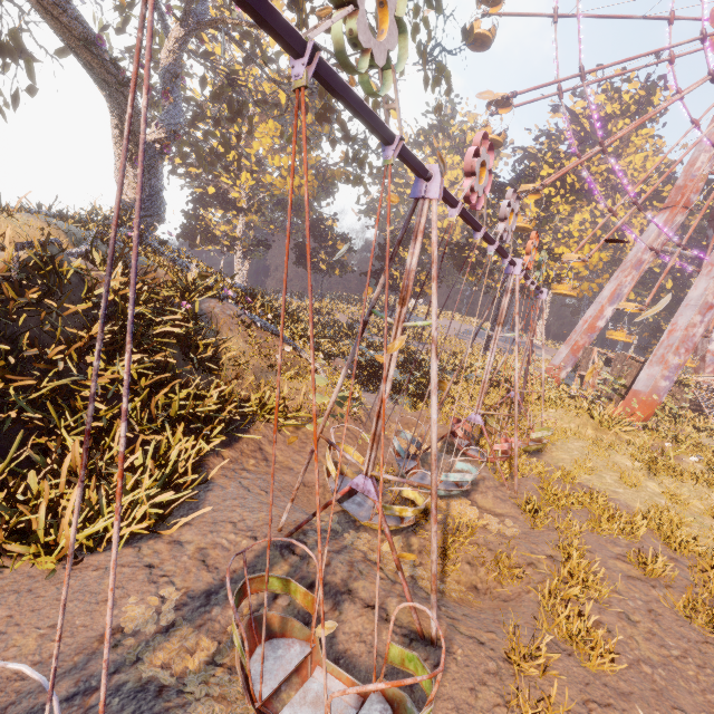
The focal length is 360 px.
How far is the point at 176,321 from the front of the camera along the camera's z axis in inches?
388

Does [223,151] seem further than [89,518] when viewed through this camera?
Yes

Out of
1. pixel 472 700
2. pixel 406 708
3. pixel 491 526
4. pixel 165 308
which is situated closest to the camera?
pixel 406 708

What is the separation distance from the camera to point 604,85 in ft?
158

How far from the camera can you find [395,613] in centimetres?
384

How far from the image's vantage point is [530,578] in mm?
6789

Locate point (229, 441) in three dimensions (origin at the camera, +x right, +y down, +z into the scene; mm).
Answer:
(-3304, 2179, 9234)

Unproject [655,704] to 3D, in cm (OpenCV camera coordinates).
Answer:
(387, 451, 463)

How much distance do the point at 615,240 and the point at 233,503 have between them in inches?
297

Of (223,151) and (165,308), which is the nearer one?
(165,308)

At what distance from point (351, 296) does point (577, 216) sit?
3695 centimetres

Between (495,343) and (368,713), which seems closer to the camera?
(368,713)

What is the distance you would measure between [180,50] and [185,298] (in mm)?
13165

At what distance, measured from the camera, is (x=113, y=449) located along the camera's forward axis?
741 centimetres

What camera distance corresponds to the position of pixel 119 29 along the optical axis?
21984 mm

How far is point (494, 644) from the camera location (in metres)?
5.05

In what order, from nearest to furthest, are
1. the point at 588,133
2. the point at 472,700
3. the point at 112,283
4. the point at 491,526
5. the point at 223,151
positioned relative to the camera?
the point at 472,700
the point at 112,283
the point at 491,526
the point at 223,151
the point at 588,133

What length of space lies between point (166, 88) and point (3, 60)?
18.0 ft

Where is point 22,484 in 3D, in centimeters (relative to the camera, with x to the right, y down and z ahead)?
(-518, 198, 554)

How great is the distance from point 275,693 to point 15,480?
480cm

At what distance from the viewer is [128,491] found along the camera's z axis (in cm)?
573

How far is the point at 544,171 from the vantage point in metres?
32.8

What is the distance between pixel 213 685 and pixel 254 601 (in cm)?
115
